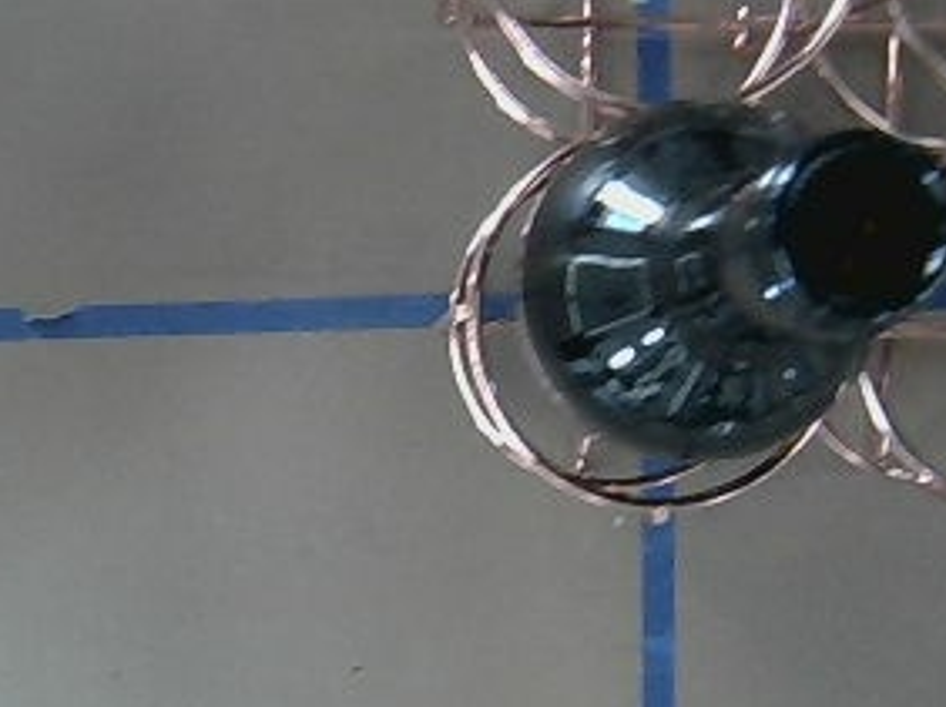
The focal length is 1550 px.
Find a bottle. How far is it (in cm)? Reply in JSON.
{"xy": [726, 256], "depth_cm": 22.8}
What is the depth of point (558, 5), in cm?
44.9
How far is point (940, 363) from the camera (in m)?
0.457
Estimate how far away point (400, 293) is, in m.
0.462
